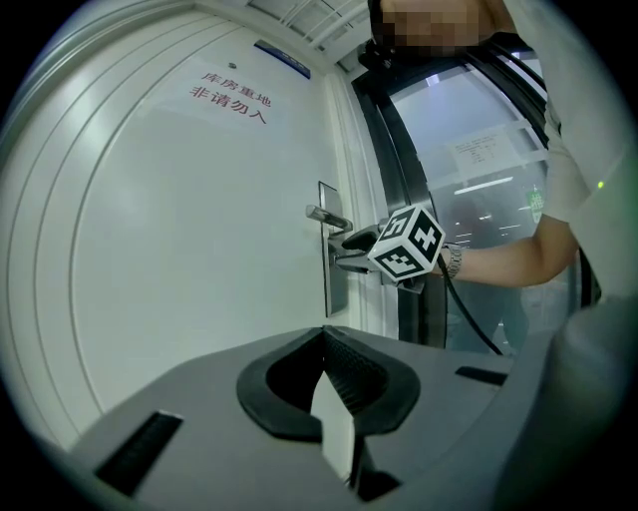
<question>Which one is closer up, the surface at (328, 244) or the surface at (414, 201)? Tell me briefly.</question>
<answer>The surface at (328, 244) sits closer.</answer>
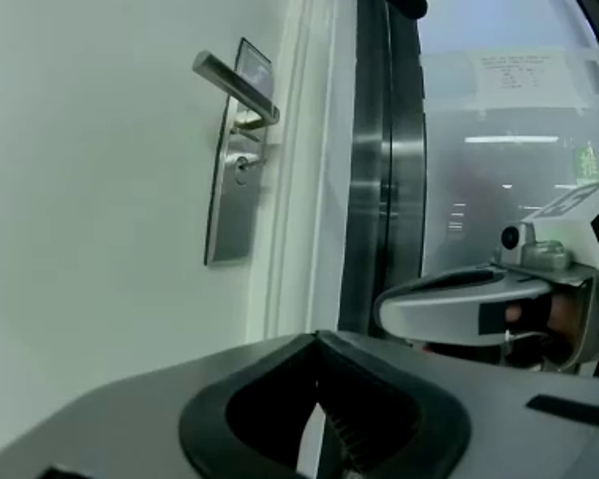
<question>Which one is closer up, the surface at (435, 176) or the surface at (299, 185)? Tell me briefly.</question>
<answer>The surface at (299, 185) sits closer.</answer>
